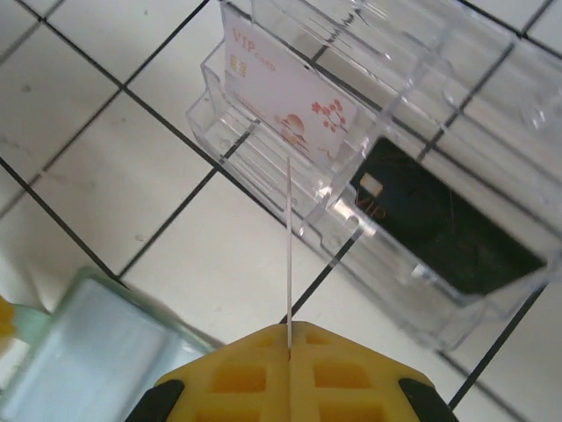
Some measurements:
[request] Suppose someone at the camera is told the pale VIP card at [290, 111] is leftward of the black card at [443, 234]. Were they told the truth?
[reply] yes
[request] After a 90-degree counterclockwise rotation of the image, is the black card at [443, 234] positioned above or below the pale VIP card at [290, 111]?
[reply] above
